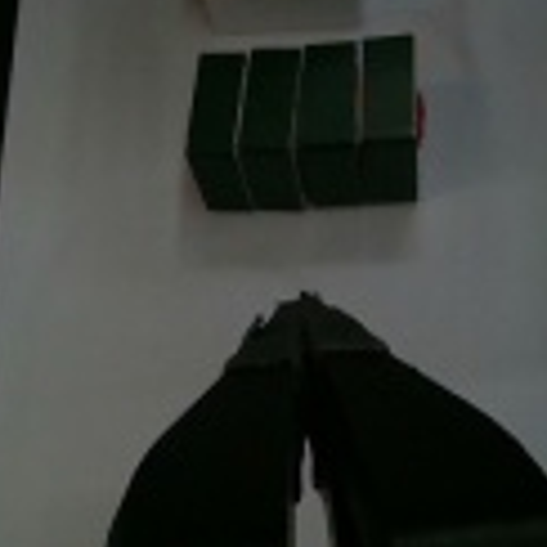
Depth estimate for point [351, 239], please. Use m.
Roughly 0.292 m.

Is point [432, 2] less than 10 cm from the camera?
nope

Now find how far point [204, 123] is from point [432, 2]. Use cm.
That's roughly 12.2 cm.

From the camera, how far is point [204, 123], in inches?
Somewhere near 11.0 in.

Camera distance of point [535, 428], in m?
Around 0.253 m.

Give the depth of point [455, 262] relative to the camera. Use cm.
28.0 cm, roughly.

